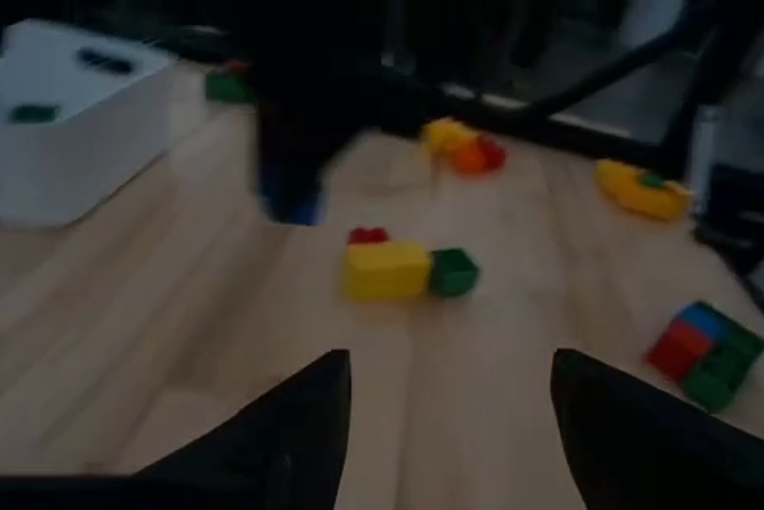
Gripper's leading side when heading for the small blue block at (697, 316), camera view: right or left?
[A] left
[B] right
B
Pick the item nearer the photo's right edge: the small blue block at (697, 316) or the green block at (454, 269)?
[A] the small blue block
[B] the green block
A
